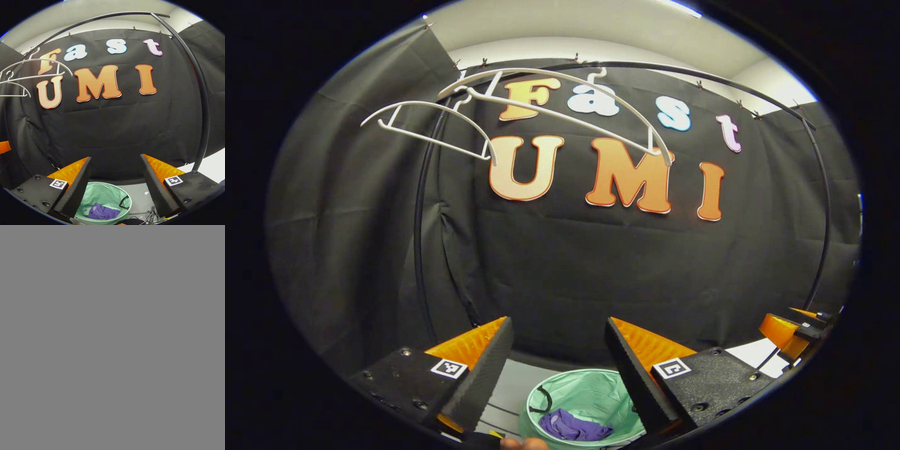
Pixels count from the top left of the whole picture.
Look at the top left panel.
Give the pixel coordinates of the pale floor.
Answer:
(139, 192)

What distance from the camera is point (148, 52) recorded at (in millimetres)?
823

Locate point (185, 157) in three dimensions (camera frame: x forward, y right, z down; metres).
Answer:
(0.835, 0.869, 0.606)

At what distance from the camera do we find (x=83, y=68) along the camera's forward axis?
78.9 cm

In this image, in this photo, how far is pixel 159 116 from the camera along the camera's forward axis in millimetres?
839

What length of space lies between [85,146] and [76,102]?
0.45m

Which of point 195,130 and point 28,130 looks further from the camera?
point 195,130

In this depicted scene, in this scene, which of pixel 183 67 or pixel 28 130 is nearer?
pixel 28 130

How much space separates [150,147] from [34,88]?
4.391 feet

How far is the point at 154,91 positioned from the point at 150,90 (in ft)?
0.14

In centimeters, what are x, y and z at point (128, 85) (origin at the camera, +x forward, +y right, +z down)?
(82.8, 13.8, -25.8)

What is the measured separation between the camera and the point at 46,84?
0.76 m

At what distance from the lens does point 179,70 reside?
2.712ft

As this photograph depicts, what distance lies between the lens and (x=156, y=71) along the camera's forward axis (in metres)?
0.83

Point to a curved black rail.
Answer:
(205, 94)

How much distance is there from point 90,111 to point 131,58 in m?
0.68

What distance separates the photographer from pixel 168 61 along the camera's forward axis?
0.83 m

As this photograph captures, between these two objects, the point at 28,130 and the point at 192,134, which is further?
the point at 192,134

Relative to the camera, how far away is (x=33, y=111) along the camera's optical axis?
2.571 feet
